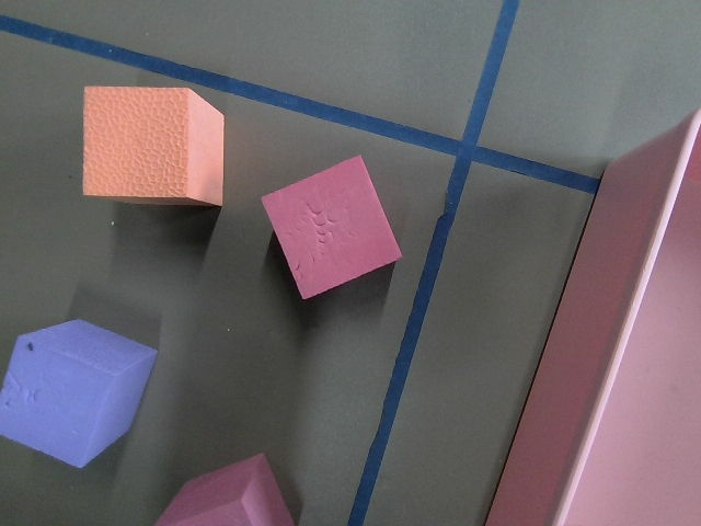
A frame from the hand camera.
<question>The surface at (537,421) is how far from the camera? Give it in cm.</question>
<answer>30.3</answer>
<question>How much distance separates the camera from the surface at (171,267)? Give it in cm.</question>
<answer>34.1</answer>
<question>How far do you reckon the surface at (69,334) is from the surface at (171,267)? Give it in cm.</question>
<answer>7.3</answer>
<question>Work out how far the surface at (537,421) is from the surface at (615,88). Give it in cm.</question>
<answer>21.5</answer>
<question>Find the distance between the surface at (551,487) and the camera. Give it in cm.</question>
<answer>25.1</answer>
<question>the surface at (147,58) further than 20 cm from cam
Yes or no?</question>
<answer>Yes</answer>
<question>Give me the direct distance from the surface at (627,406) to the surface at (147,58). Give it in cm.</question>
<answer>39.0</answer>
